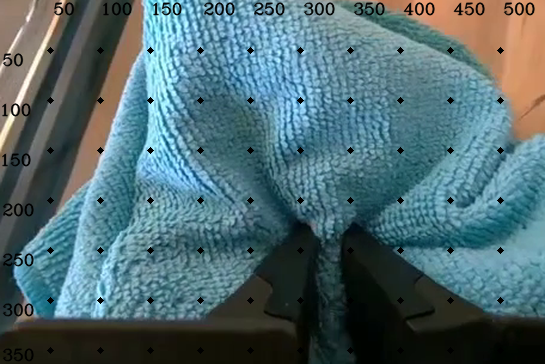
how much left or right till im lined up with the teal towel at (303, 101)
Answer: Left by 0.3 inches
